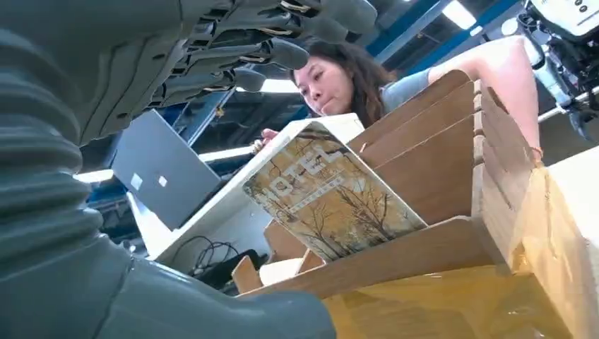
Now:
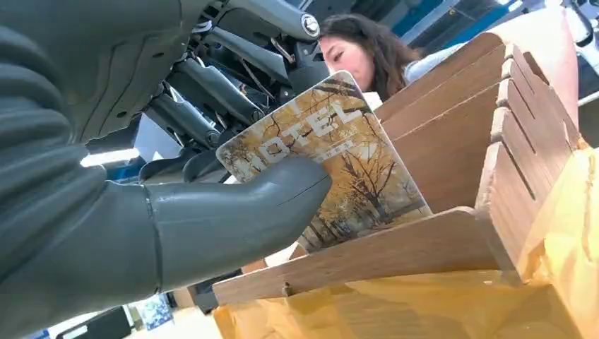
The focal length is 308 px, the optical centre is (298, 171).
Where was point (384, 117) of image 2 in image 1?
[370, 141]
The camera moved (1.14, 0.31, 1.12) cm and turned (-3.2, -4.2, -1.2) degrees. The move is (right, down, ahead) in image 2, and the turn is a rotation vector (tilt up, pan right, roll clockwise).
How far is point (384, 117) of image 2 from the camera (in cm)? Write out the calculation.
Same point in image 1: (370, 141)
Lens distortion: small
With the camera's turn undone = (370, 141) rotated by (3.2, 4.2, 1.2) degrees = (396, 125)
Parallax in x = 396 - 384 = 12 px
Pixels from centre = 396 - 298 = 98 px
Depth = (focal length · move right - pixels from centre · move ahead) / parallax = (308 · 1.14 - 98 · 1.12) / 12 = (351.12 - 109.76) / 12 = 241.36 / 12 = 20.1 cm
